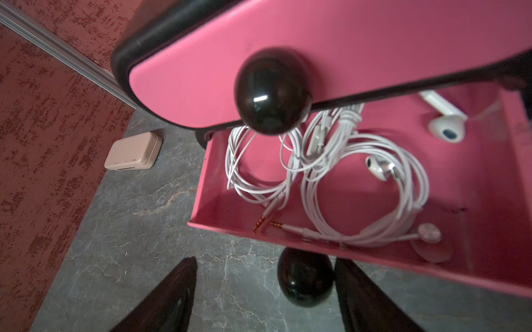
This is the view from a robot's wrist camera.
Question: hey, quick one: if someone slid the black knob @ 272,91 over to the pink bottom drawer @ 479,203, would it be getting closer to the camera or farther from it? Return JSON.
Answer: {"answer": "farther"}

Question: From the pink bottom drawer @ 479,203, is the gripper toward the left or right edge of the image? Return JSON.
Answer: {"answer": "left"}

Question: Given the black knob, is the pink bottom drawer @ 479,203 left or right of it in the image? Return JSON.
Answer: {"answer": "right"}

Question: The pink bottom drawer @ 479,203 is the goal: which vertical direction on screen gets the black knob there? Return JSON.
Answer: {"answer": "down"}

